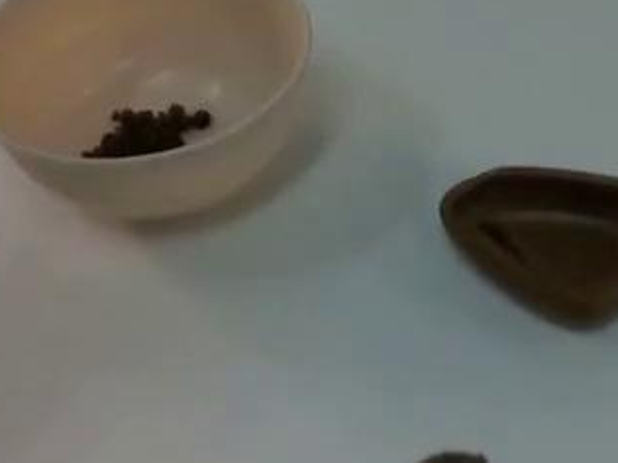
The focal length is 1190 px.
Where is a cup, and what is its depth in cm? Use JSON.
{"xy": [554, 240], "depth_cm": 50.7}
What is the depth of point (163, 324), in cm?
49.4
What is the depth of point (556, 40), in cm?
61.6
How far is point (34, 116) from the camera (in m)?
0.539
